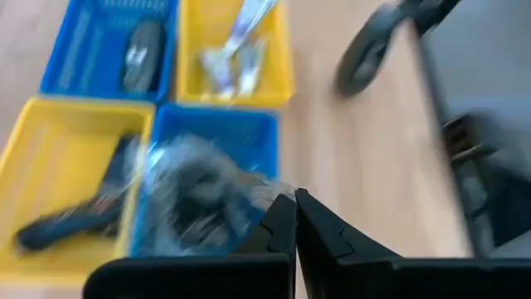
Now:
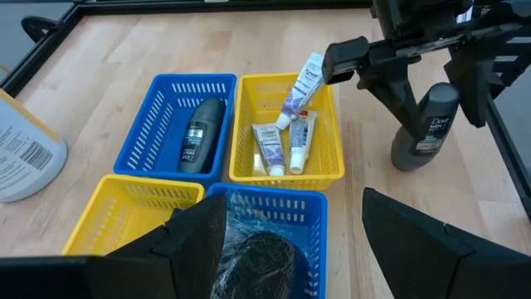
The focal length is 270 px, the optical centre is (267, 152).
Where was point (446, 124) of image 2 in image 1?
[387, 49]
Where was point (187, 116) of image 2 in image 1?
[123, 33]
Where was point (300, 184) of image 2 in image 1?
[252, 105]
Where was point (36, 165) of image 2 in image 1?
out of view
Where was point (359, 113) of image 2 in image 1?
[308, 41]
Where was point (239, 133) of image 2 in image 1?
[187, 55]
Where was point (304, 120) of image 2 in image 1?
[254, 45]
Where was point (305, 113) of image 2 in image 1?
[255, 40]
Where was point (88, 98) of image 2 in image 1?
out of view
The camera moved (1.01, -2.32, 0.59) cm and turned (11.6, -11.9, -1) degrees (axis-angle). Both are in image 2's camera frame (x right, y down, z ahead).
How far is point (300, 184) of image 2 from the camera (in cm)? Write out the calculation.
In image 1: (252, 105)
Lens distortion: small
With the camera's turn undone = (252, 105) rotated by (-11.6, 11.9, 1) degrees = (309, 160)
Disparity in y = 160 - 184 = -24 px
Pixels from centre = 160 - 152 = 8 px
Depth = (focal length * move down - pixels from centre * move ahead) / disparity = (270 * (-2.32) - 8 * 0.59) / (-24) = (-626.4 - 4.72) / (-24) = -631.12 / (-24) = 26.3 cm
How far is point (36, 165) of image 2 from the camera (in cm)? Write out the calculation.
In image 1: out of view, so can't triangulate
Estimated depth: about 32.4 cm
